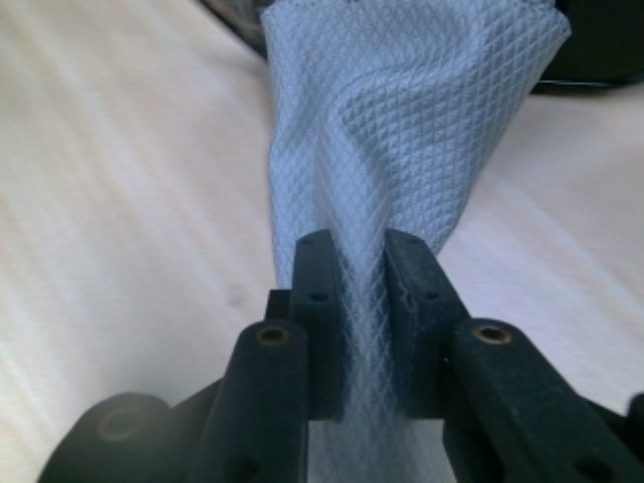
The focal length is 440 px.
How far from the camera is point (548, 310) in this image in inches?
4.43

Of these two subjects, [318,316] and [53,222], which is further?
[53,222]

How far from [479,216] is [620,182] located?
0.127 ft

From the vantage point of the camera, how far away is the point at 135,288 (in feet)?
0.423

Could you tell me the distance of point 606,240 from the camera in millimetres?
115

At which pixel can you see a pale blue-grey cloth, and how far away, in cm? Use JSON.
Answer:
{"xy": [407, 121], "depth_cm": 9.4}

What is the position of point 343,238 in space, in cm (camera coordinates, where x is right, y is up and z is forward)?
(0.4, 0.1, 9.0)

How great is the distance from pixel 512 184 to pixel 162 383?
0.368 ft

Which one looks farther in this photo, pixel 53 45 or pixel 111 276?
pixel 53 45

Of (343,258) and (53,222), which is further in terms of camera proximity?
(53,222)

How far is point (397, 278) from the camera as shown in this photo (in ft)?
0.261

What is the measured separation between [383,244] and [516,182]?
2.19 inches

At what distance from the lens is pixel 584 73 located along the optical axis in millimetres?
118

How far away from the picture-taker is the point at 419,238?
90mm

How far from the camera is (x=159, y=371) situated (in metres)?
0.122

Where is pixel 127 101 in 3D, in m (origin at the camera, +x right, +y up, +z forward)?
(-0.065, 0.047, 0.146)

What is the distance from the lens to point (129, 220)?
13.5cm

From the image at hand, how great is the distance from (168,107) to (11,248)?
0.067 m
